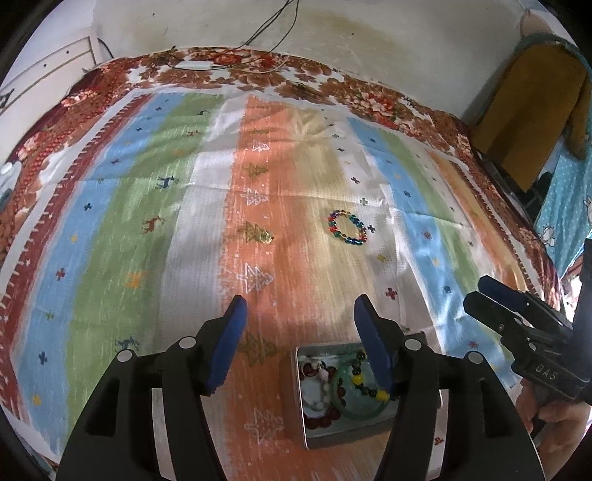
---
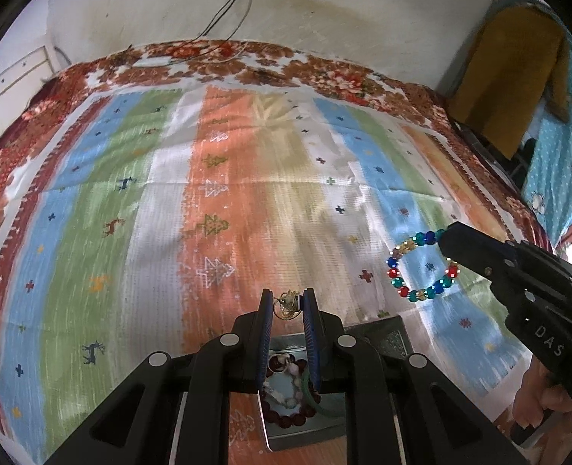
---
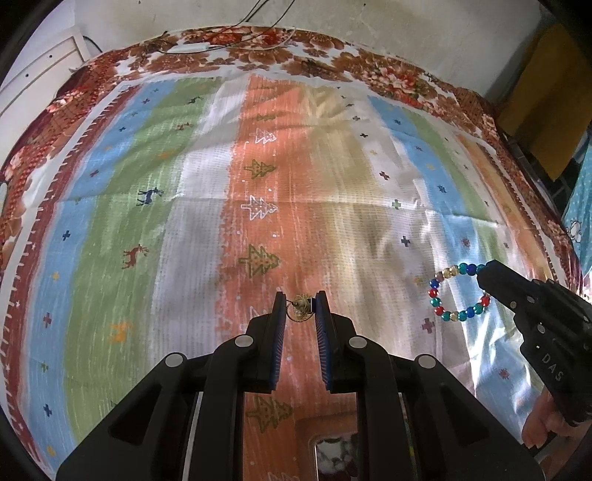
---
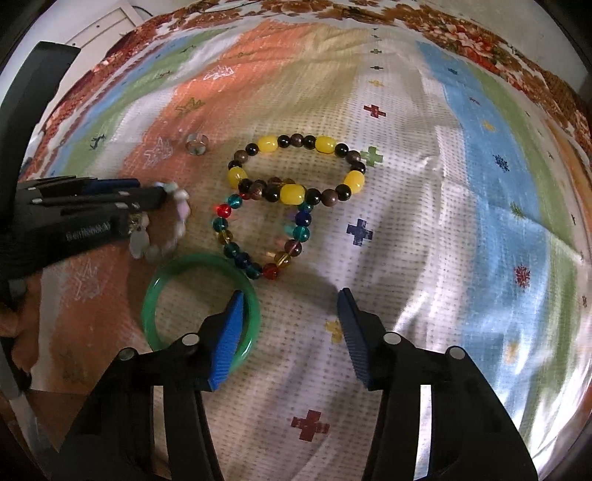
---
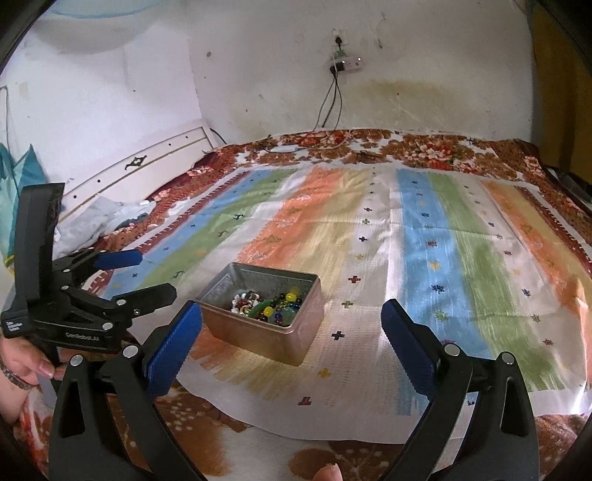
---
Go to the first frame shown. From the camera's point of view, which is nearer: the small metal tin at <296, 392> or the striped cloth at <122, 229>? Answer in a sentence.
Comparing the small metal tin at <296, 392> with the striped cloth at <122, 229>, the nearer to the camera is the small metal tin.

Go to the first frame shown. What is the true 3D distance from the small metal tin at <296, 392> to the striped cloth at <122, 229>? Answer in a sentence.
The estimated distance from the striped cloth at <122, 229> to the small metal tin at <296, 392> is 28.2 centimetres.

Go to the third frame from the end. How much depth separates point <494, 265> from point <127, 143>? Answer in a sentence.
Subtracting the depth of point <494, 265> from that of point <127, 143> gives 14.5 centimetres.

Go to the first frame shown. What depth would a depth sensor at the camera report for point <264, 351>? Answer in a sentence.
From where the picture was taken, point <264, 351> is about 21.5 centimetres away.

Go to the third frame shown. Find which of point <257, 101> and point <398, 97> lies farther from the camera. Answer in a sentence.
Comparing point <398, 97> and point <257, 101>, the more distant object is point <398, 97>.

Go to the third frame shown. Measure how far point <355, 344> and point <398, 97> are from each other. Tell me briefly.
The distance separating point <355, 344> and point <398, 97> is roughly 75.6 centimetres.

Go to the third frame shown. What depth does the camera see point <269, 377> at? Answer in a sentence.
The estimated depth of point <269, 377> from the camera is 6.5 centimetres.

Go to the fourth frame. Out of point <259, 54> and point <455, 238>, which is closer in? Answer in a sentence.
Comparing point <259, 54> with point <455, 238>, the nearer to the camera is point <455, 238>.

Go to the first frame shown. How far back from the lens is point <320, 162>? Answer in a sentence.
The estimated depth of point <320, 162> from the camera is 43.6 centimetres.

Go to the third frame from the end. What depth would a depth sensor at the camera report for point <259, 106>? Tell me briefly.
Point <259, 106> lies at roughly 37.1 centimetres from the camera.

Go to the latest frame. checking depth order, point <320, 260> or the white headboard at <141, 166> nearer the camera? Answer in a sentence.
Between point <320, 260> and the white headboard at <141, 166>, the one closer to the camera is point <320, 260>.

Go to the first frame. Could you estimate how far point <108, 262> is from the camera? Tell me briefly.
The depth of point <108, 262> is 20.4 centimetres.

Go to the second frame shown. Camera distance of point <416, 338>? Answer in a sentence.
The estimated depth of point <416, 338> from the camera is 23.7 centimetres.

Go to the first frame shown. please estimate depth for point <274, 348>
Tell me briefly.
Measured from the camera, point <274, 348> is 22.1 centimetres away.

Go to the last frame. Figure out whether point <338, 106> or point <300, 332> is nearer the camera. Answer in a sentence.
Point <300, 332> and point <338, 106> differ in depth, and the closer of them is point <300, 332>.

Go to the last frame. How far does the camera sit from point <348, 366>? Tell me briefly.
From the lens, point <348, 366> is about 21.9 centimetres away.

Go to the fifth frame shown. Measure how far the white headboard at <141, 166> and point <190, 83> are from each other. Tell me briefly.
Straight-line distance, the white headboard at <141, 166> to point <190, 83>: 72.7 centimetres.

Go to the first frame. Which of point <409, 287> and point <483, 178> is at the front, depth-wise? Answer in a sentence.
Looking at point <409, 287> and point <483, 178>, the camera sits closer to point <409, 287>.

